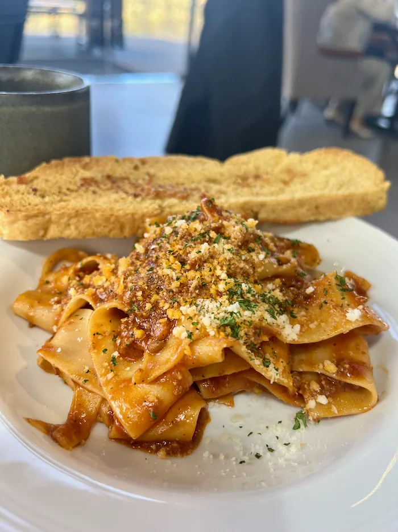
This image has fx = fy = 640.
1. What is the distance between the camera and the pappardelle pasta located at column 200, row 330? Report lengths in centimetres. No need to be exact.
Roughly 30 centimetres.
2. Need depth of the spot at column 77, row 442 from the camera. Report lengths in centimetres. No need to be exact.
Roughly 30 centimetres.
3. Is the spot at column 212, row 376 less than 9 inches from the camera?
No.
